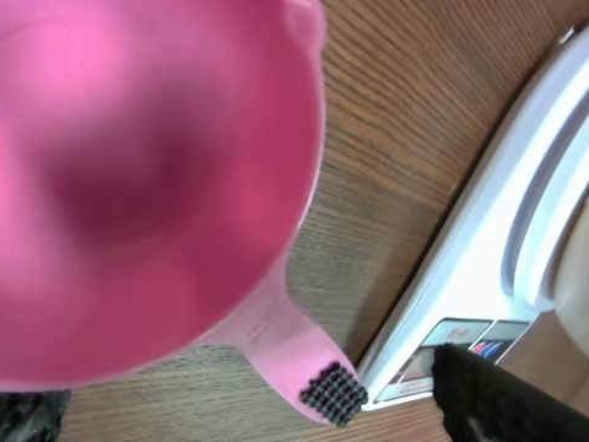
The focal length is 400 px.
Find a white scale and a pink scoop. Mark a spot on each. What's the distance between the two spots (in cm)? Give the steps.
White scale: at (474, 298), depth ≈ 18.3 cm
Pink scoop: at (95, 129), depth ≈ 8.3 cm
Offset across the image ≈ 14.4 cm
Depth offset = 18.3 - 8.3 = 10.0 cm
Distance = √(offset across the image² + depth offset²) = √(14.4² + 10.0²) = 17.5 cm
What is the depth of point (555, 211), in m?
0.155
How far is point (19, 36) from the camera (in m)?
0.070
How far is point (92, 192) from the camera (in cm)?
8.8
